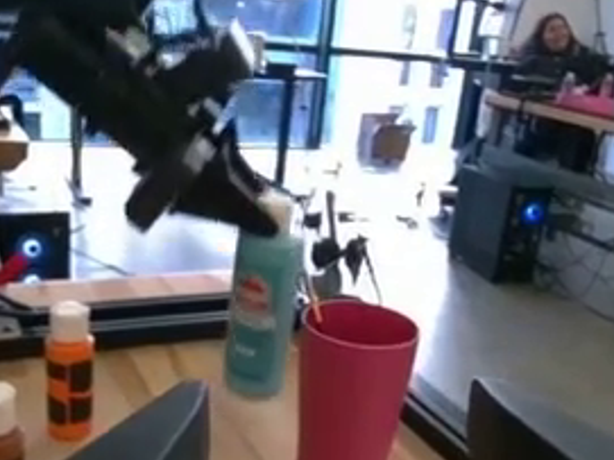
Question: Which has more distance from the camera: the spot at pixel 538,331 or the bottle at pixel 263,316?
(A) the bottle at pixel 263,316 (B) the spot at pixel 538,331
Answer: (B)

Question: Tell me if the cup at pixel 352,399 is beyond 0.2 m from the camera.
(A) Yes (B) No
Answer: (A)

